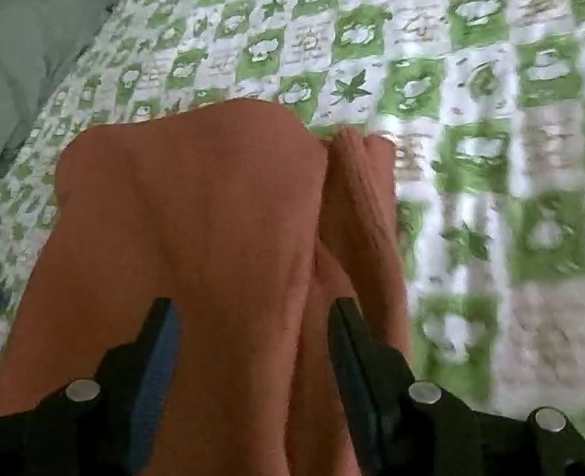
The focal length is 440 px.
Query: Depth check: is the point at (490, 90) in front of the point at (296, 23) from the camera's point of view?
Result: Yes.
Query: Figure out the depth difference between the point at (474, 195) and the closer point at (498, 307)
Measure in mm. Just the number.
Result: 32
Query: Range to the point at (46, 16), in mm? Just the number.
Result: 474
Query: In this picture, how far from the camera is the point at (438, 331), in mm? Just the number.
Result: 175
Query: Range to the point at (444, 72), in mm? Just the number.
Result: 229
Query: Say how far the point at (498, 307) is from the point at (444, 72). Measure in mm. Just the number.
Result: 139
